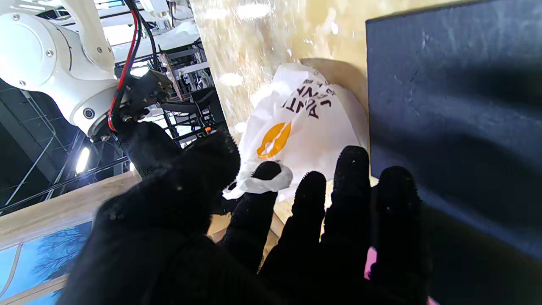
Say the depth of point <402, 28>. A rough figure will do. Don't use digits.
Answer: fourteen centimetres
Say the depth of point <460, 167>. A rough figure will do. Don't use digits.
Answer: fourteen centimetres
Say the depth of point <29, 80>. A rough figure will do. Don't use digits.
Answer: twenty-four centimetres
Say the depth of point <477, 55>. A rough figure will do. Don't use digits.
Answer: eleven centimetres
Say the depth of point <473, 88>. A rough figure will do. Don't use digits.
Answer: twelve centimetres
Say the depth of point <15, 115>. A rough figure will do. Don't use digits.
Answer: three hundred thirty-two centimetres
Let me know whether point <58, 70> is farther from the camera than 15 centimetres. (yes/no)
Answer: yes
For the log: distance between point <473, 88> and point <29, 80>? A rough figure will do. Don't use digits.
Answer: thirty-eight centimetres
